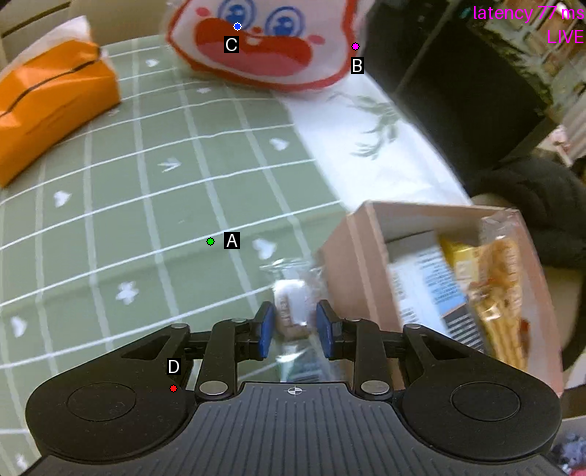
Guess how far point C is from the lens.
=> about 19.7 cm
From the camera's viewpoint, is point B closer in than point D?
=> no
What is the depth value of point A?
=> about 18.1 cm
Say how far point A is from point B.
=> about 24.2 cm
